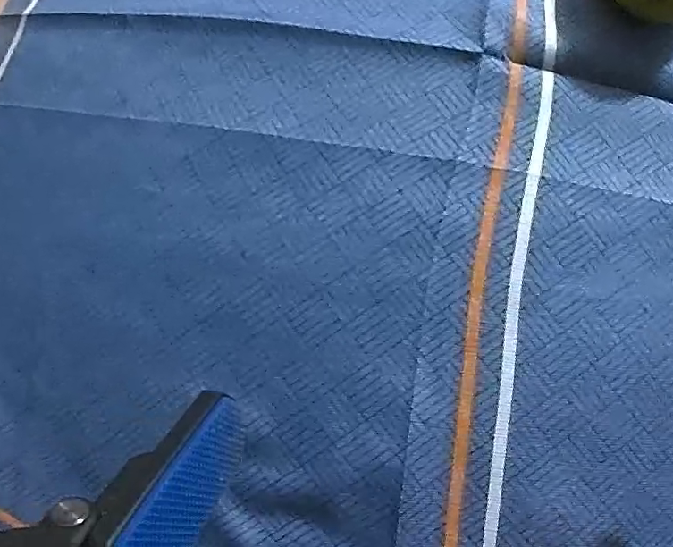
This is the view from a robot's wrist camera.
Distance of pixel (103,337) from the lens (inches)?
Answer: 5.8 inches
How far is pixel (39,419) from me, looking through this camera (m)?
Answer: 0.147 meters
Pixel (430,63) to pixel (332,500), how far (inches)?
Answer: 4.7 inches
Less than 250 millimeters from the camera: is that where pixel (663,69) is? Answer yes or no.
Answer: Yes
